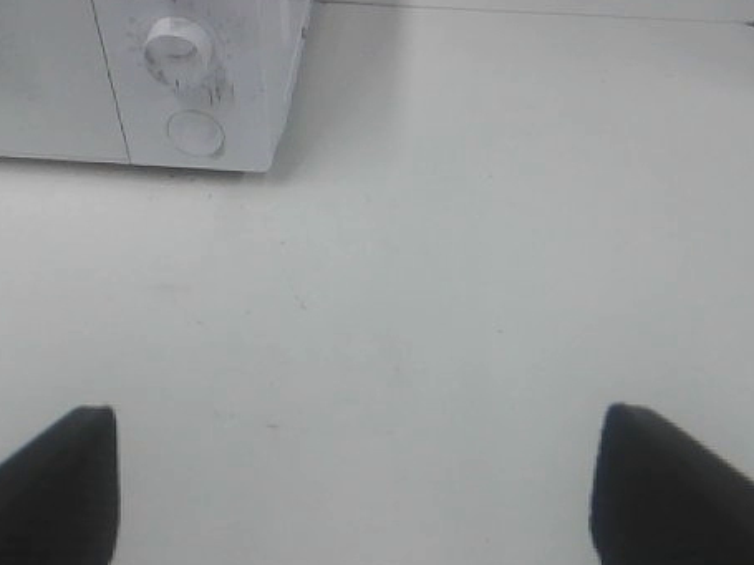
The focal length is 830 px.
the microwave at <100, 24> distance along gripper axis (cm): 38
